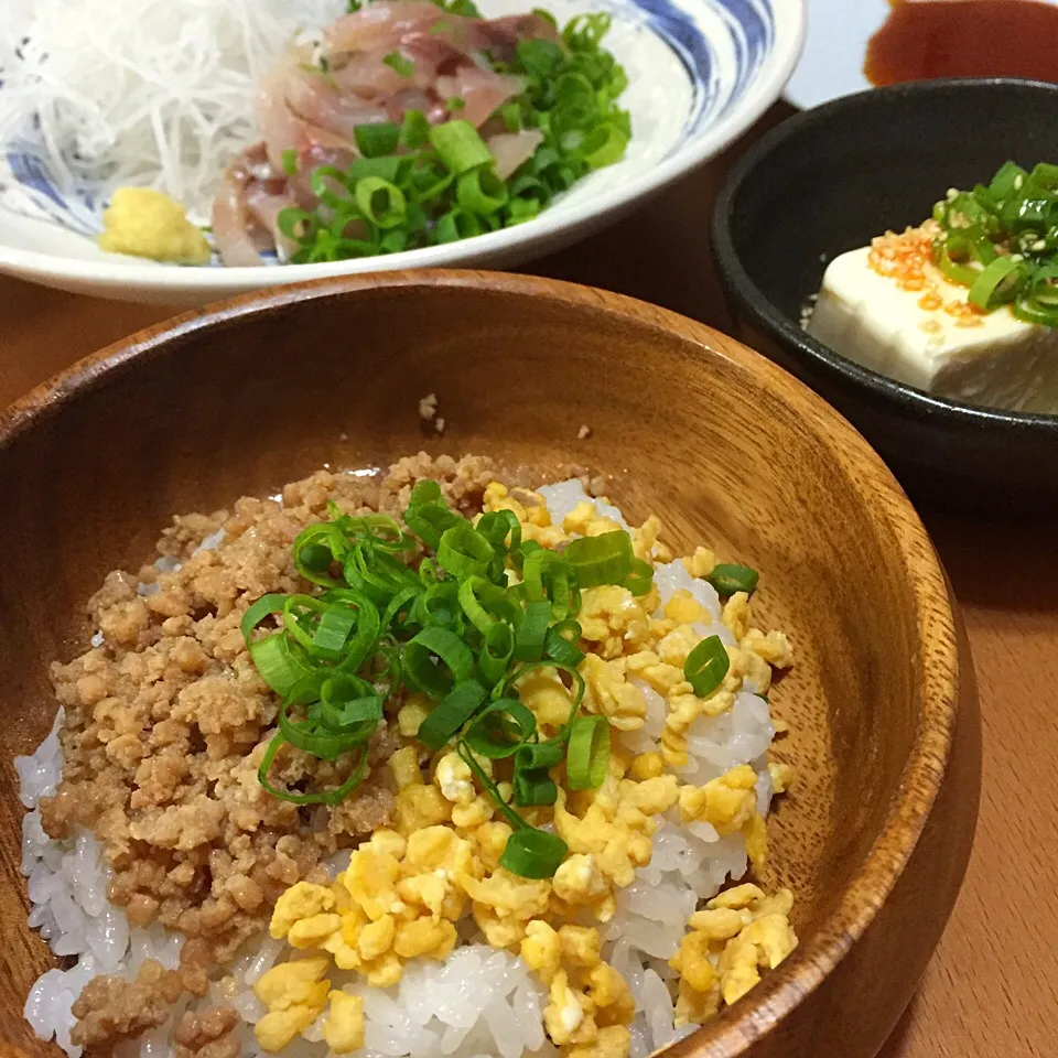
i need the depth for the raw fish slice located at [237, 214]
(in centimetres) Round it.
The distance from the camera to the raw fish slice located at [237, 214] is 37cm.
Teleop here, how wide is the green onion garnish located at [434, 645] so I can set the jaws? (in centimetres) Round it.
The green onion garnish located at [434, 645] measures 6cm across.
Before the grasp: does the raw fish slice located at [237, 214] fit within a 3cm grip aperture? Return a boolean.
True
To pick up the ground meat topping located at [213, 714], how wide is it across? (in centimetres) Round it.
Edge to edge, the ground meat topping located at [213, 714] spans 5cm.
